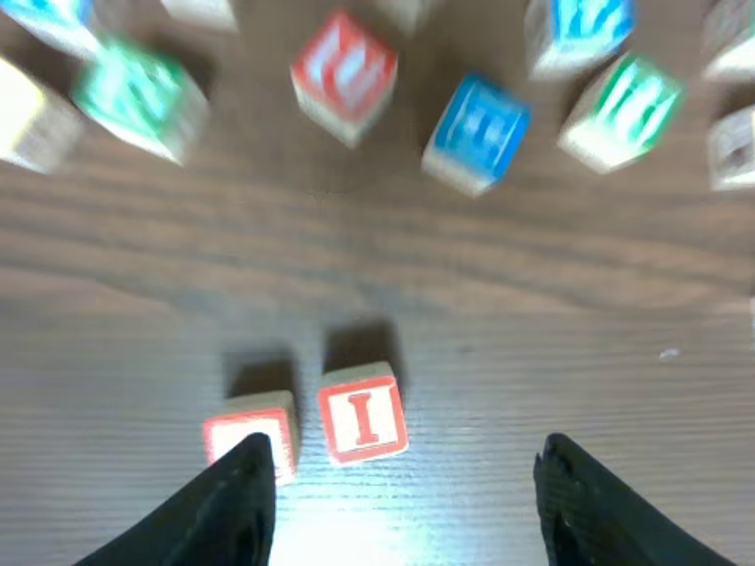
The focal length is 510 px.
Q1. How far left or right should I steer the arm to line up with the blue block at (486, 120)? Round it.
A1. Just about 3 cm right.

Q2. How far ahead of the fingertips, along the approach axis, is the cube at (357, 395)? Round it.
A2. Approx. 9 cm.

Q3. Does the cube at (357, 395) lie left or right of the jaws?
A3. Going by the photo, left.

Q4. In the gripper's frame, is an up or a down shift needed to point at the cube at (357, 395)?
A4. Move down.

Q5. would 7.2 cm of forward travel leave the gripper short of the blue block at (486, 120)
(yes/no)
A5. Yes.

